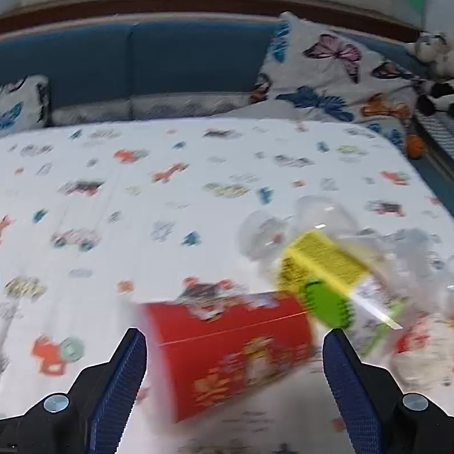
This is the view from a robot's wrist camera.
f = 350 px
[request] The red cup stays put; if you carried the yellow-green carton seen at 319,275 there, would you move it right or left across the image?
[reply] Left
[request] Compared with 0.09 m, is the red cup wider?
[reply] Nope
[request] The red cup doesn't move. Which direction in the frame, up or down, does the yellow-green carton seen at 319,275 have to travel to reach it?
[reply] Down
